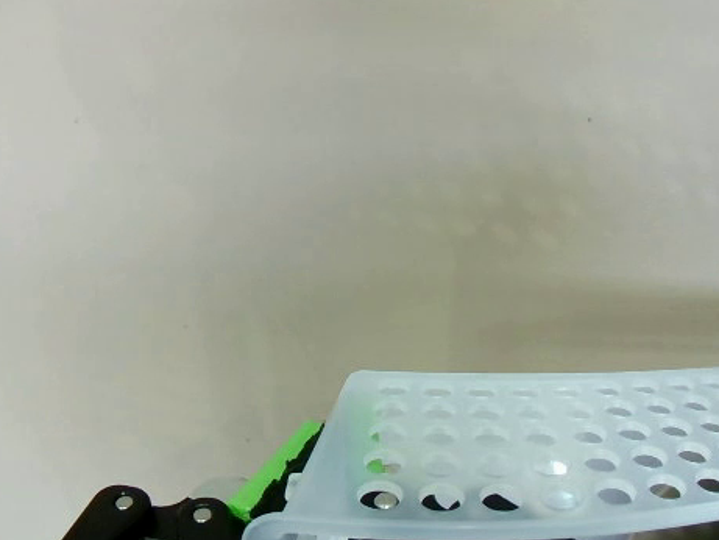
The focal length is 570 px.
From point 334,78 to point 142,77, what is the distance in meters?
0.070

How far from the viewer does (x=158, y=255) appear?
19.9 centimetres

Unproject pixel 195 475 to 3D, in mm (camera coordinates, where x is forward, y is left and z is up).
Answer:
(227, 70, -90)

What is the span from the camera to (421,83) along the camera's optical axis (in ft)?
0.529

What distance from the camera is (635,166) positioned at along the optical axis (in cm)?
15.4

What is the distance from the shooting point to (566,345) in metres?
0.175

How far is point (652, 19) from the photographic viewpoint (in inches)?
5.49

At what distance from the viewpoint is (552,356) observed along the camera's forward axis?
17.7cm

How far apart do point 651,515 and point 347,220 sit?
124 millimetres

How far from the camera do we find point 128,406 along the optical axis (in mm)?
225

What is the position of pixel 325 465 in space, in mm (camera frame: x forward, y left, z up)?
(109, 6, -39)

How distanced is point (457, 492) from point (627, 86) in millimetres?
122

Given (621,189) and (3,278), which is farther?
(3,278)

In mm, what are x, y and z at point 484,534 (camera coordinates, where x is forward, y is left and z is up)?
(86, -22, -44)

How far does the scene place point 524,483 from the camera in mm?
102

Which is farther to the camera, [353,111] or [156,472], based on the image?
[156,472]

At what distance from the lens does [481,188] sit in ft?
0.548

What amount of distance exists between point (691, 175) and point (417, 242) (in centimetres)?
9.0

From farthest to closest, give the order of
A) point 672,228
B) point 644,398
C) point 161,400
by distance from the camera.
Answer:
point 161,400
point 672,228
point 644,398

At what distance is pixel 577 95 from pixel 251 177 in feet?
0.349

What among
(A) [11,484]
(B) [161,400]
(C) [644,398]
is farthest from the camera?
(A) [11,484]

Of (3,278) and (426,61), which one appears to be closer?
(426,61)
